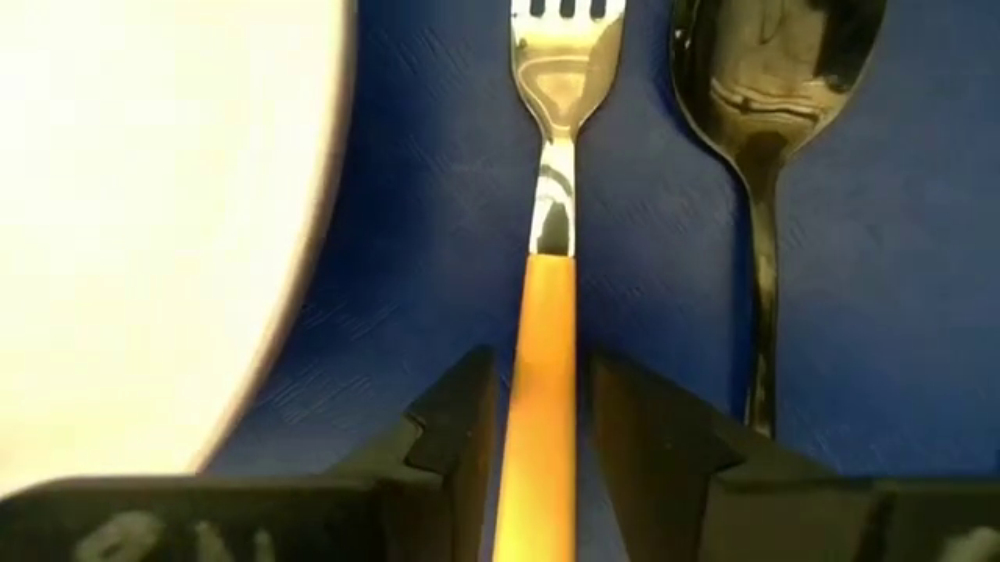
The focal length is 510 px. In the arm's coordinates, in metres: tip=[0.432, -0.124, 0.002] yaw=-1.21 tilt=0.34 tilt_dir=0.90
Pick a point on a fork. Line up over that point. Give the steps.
Fork: pixel (541, 297)
Spot straight below the gripper: (549, 369)
Gap right in the picture: about -0.002 m
Gap up in the picture: about 0.016 m
Picture right, in the arm's axes = (cos(yaw), sin(yaw)) = (cos(-1.21), sin(-1.21)) = (0.353, -0.936)
Picture up, in the arm's axes = (-sin(yaw), cos(yaw)) = (0.936, 0.353)
Move = gap right * picture right + gap up * picture up = -0.002 * (0.353, -0.936) + 0.016 * (0.936, 0.353) = (0.014, 0.008) m
Goal = tip + move = (0.432, -0.124) + (0.014, 0.008) = (0.446, -0.116) m
Length of the move = sqrt(0.014^2 + 0.008^2) = 0.016 m
Lined up already (within 0.02 m)? 0.016 < 0.02, so yes
